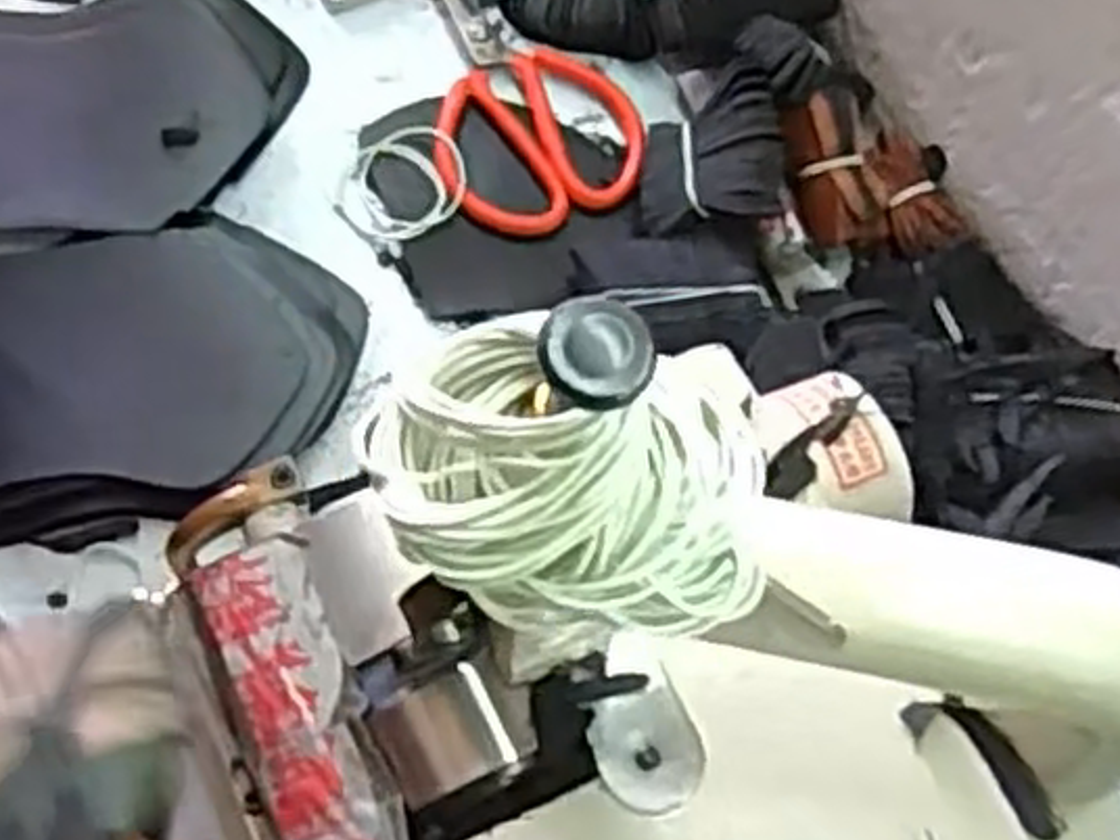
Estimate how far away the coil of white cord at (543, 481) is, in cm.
31.1
